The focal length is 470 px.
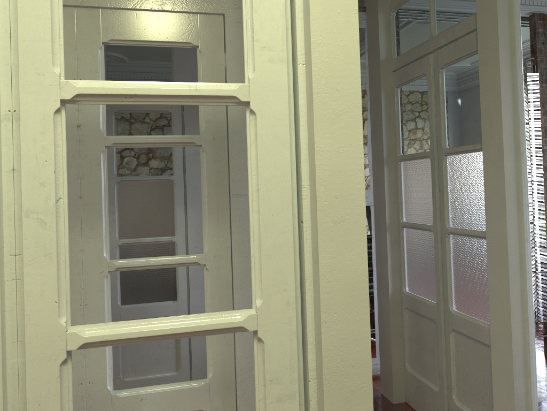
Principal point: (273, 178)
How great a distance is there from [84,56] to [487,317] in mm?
2140

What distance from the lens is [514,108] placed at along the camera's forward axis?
2.06 metres

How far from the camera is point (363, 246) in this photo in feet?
3.00

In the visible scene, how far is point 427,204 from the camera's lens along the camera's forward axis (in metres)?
2.81

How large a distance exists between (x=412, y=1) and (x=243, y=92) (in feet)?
7.82

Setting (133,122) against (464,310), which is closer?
(464,310)

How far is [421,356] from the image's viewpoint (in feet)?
9.59

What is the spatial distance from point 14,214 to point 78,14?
1.06 meters

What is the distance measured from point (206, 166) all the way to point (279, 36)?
2.90 ft

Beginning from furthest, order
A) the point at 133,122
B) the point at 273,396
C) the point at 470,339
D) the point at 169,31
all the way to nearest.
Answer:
the point at 133,122 → the point at 470,339 → the point at 169,31 → the point at 273,396

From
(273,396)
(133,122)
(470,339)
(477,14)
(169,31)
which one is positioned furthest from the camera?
(133,122)

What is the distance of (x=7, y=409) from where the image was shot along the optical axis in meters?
0.82

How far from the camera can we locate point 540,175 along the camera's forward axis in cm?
379

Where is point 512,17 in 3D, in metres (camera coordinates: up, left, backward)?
(0.71, -1.05, -2.08)

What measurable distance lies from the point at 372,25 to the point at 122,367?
282 cm

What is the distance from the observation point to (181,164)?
126 inches

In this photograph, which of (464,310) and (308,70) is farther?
(464,310)

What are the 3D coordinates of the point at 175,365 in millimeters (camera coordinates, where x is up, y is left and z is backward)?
(-1247, 658, -3174)

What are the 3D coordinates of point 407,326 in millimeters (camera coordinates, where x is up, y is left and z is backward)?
(-956, -874, -3077)

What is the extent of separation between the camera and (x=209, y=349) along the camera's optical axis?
173 cm

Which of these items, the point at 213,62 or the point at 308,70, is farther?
the point at 213,62

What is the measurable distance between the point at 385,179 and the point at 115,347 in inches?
81.7

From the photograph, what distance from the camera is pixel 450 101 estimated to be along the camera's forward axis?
2565mm
